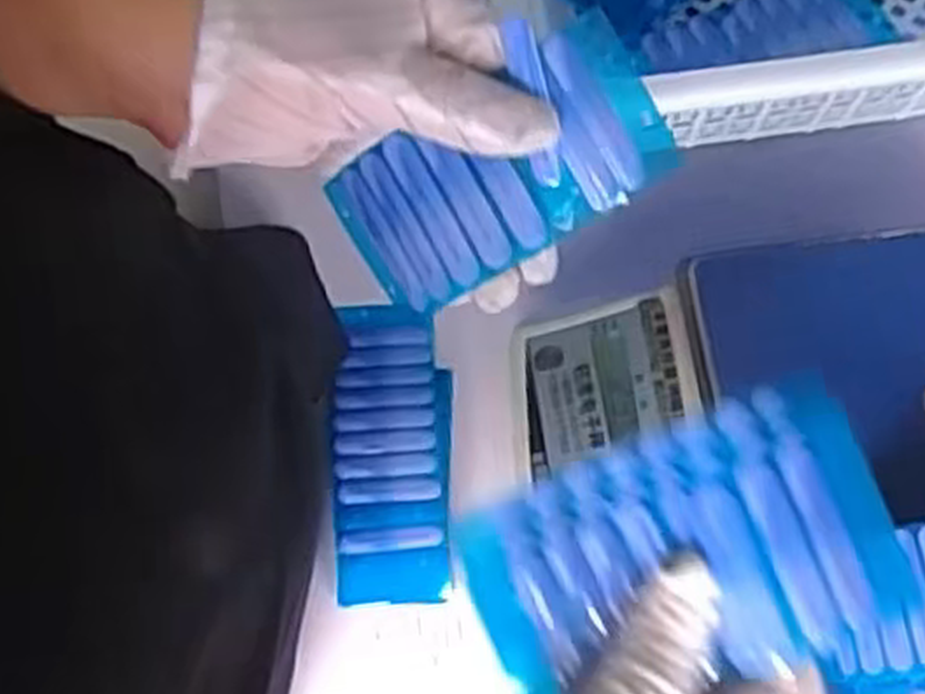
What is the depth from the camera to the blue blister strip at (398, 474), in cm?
60.8
